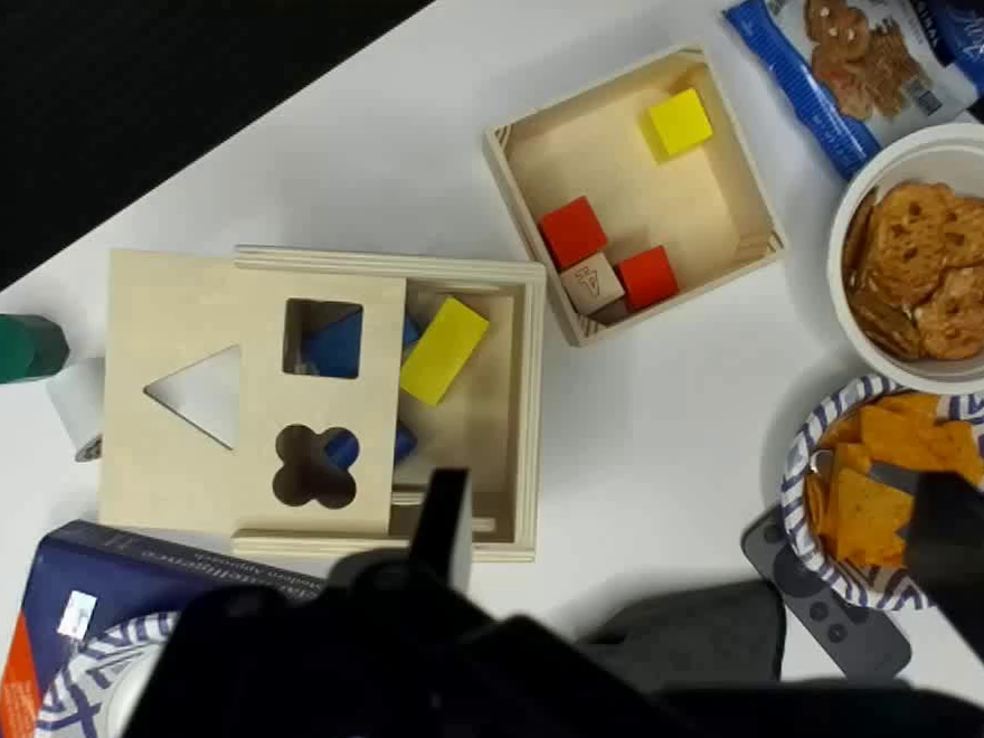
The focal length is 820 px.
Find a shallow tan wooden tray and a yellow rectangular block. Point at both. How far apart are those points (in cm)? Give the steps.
Shallow tan wooden tray: at (681, 214), depth ≈ 51.6 cm
Yellow rectangular block: at (444, 349), depth ≈ 47.3 cm
Offset in the image plane ≈ 16.9 cm
Depth offset = 51.6 − 47.3 = 4.3 cm
Straight-line distance = √(offset in the image plane² + depth offset²) = √(16.9² + 4.3²) = 17.4 cm
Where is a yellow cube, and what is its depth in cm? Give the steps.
Pixel: (681, 121)
Edges: (645, 140), (707, 111)
Size in the image = √((707 − 645)² + (140 − 111)²) = 68 px
Real size ≈ 4.0 cm
Depth = focal length × real size ÷ size in the image = 820 × 4.0 ÷ 68 = 48.2 cm
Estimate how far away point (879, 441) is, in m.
0.512
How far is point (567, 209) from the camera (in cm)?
47.4
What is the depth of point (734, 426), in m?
0.532
